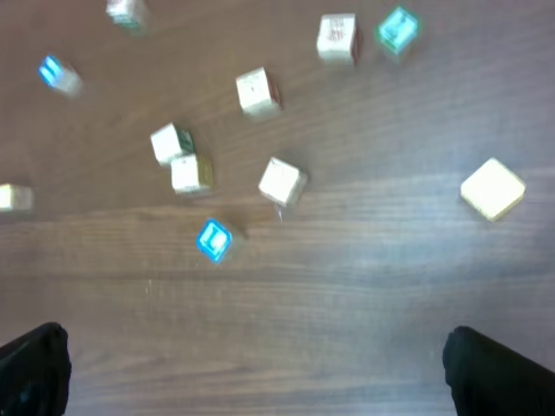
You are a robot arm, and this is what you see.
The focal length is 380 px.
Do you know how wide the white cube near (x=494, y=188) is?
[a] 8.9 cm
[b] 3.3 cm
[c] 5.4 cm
[b]

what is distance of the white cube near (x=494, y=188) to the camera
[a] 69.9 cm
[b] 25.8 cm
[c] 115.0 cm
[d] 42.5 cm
[b]

